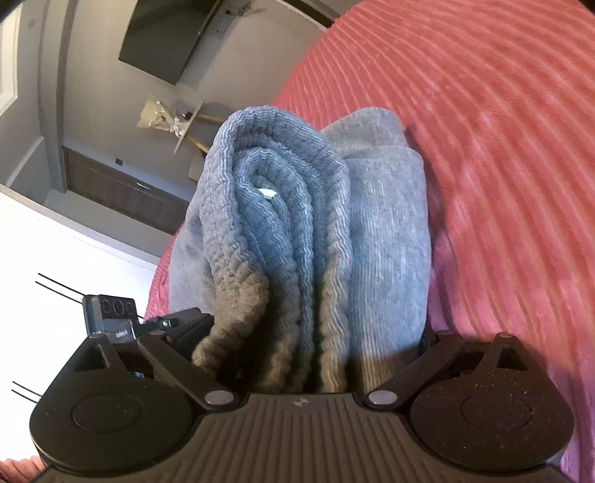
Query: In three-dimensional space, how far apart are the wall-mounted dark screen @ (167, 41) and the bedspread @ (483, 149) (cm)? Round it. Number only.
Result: 200
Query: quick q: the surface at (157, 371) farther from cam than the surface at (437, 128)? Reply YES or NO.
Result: NO.
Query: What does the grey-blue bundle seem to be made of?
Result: Soft fabric
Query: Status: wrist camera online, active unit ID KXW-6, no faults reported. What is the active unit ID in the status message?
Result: KXW-6
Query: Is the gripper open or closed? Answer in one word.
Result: Open
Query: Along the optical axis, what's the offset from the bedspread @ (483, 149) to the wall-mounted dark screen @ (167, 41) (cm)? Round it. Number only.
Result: 116
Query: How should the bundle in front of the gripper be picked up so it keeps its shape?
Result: Grip it gently around the middle
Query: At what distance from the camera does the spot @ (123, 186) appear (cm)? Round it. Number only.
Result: 250
